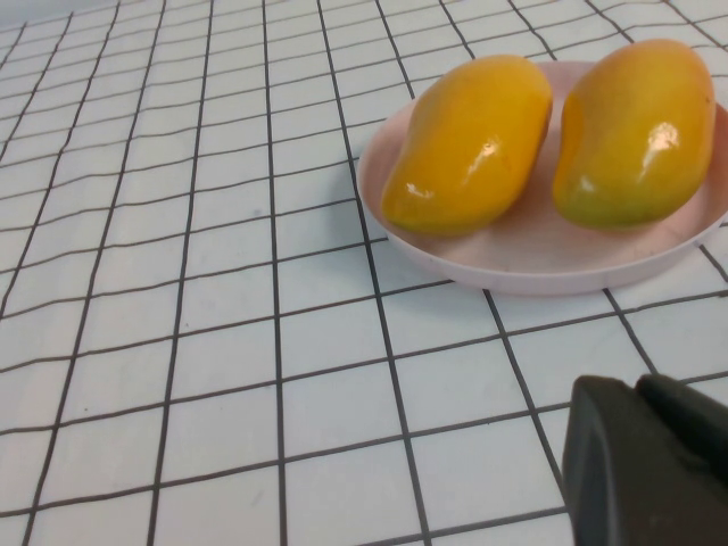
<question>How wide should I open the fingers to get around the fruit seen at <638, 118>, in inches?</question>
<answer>2.4</answer>
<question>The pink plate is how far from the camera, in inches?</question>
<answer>12.4</answer>
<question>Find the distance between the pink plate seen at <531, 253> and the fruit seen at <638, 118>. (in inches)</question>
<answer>2.8</answer>
